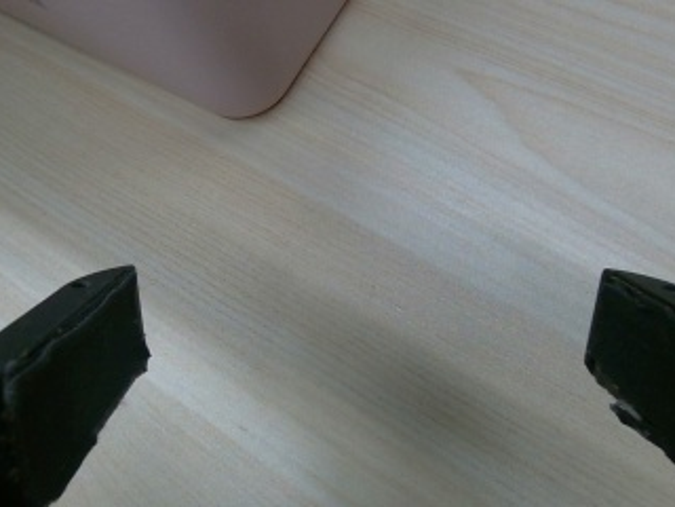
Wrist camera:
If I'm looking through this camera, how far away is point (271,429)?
14.1 cm
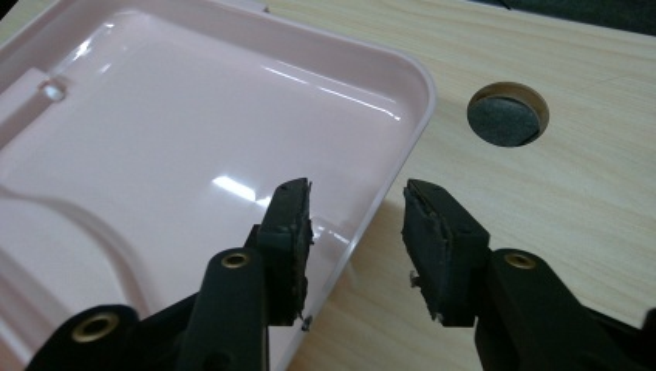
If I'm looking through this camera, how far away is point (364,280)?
20.4 cm
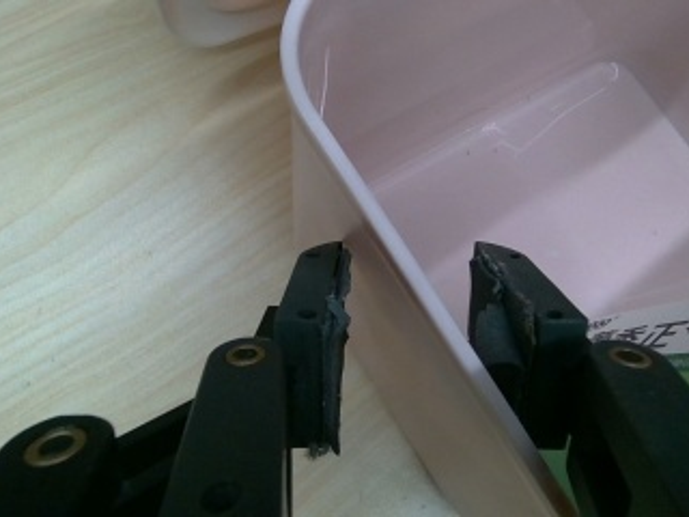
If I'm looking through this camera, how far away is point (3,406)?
17.6 cm
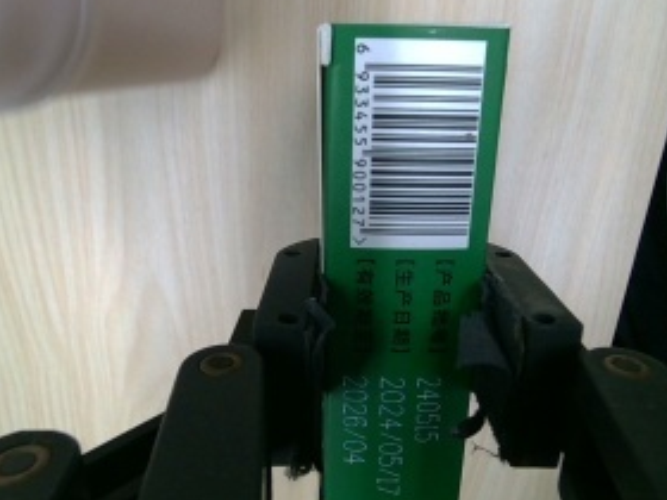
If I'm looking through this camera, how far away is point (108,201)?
25.6 cm
